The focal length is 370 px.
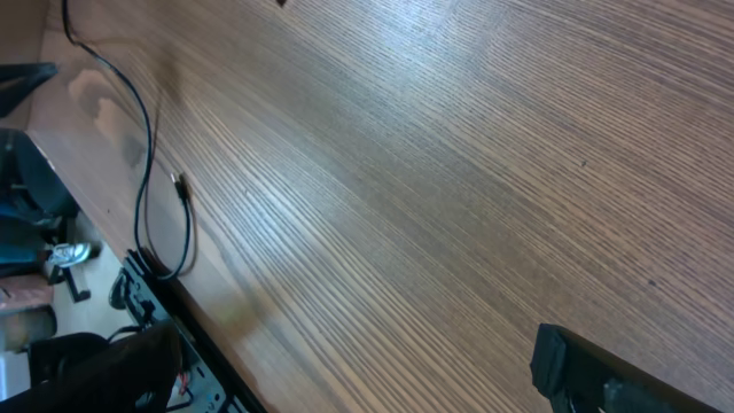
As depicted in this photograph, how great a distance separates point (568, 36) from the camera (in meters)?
0.241

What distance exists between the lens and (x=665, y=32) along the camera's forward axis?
0.216m

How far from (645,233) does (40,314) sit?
2966mm

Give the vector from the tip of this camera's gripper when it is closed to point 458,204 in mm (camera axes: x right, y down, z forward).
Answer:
(73, -35, 191)

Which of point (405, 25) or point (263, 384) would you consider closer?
point (405, 25)

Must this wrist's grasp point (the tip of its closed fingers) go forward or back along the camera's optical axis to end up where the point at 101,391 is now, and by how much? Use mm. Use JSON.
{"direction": "back", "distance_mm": 27}

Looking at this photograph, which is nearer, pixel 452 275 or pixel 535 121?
pixel 535 121

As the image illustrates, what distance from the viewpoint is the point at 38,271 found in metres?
2.228

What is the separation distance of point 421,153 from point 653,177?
0.496ft

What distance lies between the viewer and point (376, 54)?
310 mm

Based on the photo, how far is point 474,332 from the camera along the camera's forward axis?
0.287 meters

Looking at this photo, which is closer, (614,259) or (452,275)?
(614,259)

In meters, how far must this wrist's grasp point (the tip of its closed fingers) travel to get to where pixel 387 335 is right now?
0.245

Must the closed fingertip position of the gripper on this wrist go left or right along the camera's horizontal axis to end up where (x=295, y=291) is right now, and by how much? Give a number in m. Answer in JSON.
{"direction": "left", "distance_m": 0.068}

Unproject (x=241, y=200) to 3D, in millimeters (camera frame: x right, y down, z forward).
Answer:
(-132, -6, 404)

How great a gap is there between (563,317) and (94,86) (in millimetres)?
654

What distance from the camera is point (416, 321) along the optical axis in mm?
311

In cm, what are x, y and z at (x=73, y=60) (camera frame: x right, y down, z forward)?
(-44.3, -22.3, 56.5)

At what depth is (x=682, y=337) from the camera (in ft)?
0.732

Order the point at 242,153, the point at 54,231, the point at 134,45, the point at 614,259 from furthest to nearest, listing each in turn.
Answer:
the point at 54,231, the point at 134,45, the point at 242,153, the point at 614,259

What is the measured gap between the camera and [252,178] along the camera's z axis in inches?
15.46

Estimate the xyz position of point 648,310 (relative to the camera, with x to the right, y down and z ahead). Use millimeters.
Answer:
(179, 66, 231)

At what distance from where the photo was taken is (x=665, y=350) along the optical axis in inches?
8.97

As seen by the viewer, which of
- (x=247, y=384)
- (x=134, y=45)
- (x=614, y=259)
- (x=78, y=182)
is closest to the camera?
(x=614, y=259)

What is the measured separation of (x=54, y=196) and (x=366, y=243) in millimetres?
2034

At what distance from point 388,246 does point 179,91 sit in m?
0.321

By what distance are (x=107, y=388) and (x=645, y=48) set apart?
29.5cm
